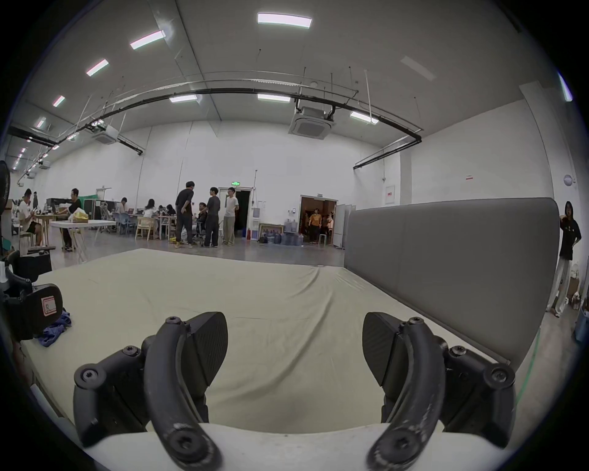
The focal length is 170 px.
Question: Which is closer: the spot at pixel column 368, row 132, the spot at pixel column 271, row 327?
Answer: The spot at pixel column 271, row 327

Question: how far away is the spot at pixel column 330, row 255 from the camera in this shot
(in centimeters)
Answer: Around 536 cm

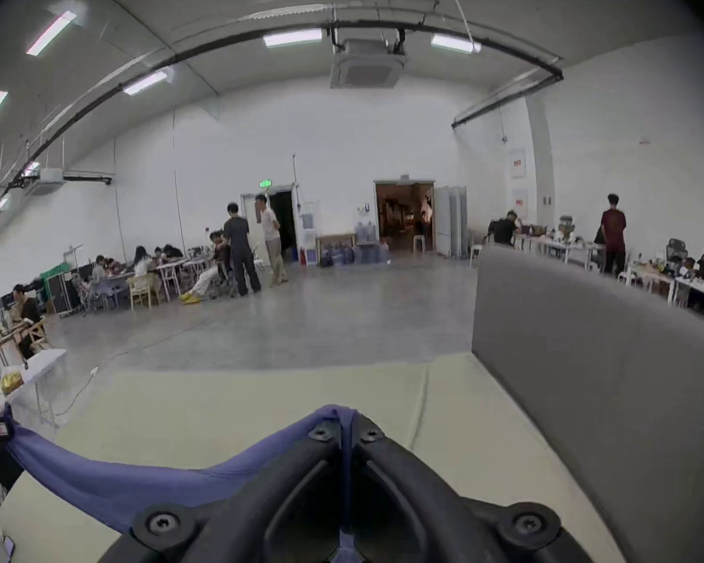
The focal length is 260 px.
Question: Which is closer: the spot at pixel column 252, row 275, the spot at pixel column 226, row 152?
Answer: The spot at pixel column 252, row 275

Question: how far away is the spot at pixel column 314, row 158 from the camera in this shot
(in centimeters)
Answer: Around 621 cm

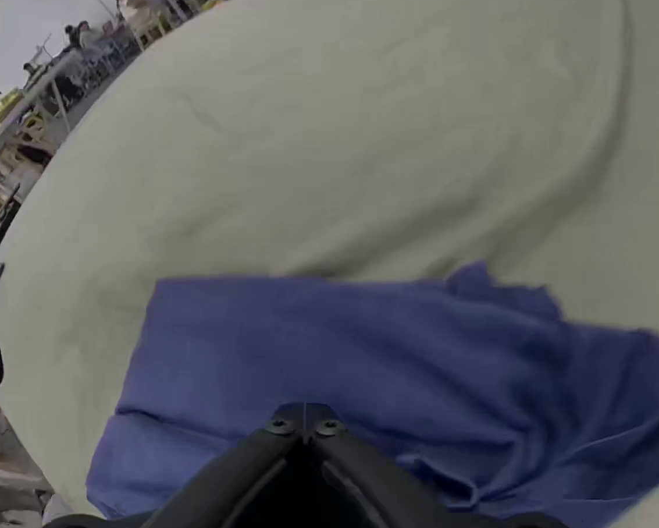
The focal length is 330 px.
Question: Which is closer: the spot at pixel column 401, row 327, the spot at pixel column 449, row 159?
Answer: The spot at pixel column 401, row 327

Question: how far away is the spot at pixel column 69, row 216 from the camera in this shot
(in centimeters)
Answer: Around 45 cm

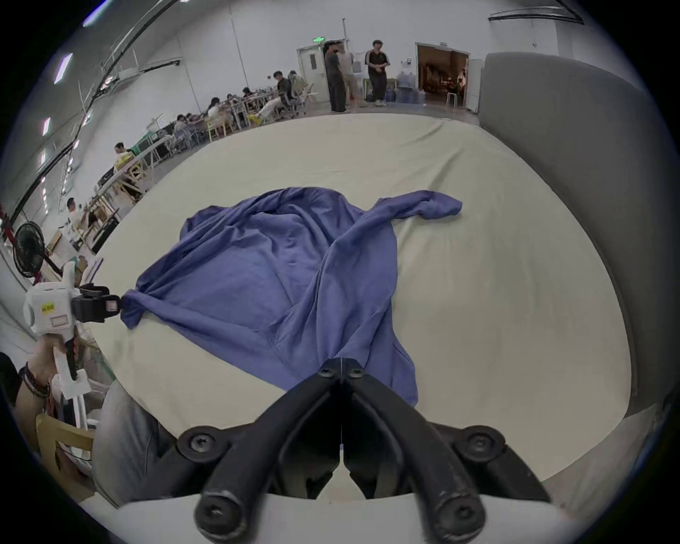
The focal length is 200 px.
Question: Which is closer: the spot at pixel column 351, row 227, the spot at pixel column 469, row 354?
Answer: The spot at pixel column 469, row 354

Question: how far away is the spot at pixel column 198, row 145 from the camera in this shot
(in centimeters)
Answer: Around 421 cm

